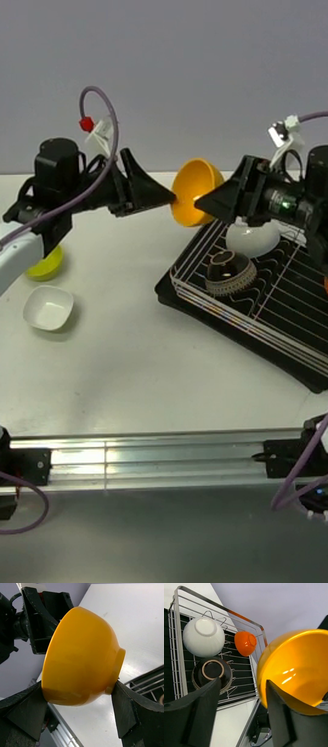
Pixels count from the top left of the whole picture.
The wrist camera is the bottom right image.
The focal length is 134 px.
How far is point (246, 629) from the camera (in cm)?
71.1
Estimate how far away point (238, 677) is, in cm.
53.4
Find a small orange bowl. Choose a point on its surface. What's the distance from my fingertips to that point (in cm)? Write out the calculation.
Where the fingertips would meet: at (242, 681), depth: about 14.9 cm
Small orange bowl: at (245, 643), depth: about 54.9 cm
Forward = object depth - fingertip depth = 54.9 - 14.9 = 40.0 cm
Right of the fingertips: about -0.4 cm
Down from the fingertips: about -10.9 cm
Straight-line distance = sqrt(forward^2 + right^2 + down^2) = sqrt(40.0^2 + (-0.4)^2 + (-10.9)^2) = 41.5 cm
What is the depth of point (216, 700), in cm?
13.4
